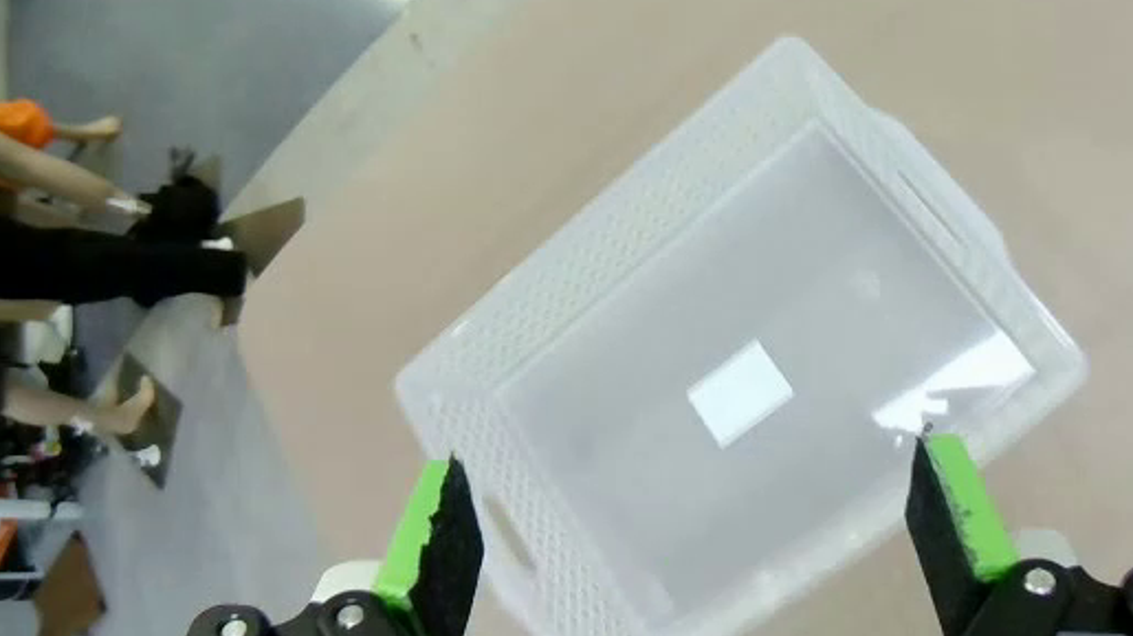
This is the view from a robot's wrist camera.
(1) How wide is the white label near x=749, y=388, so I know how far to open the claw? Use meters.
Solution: 0.036
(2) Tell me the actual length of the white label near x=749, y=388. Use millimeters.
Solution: 51
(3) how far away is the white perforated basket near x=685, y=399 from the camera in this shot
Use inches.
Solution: 17.1
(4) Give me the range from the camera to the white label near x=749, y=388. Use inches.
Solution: 16.7
